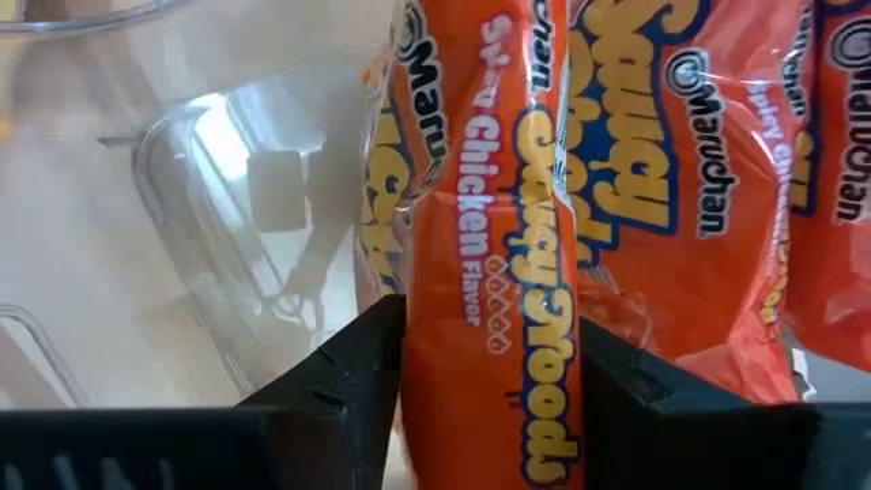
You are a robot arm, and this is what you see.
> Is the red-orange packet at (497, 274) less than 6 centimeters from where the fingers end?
yes
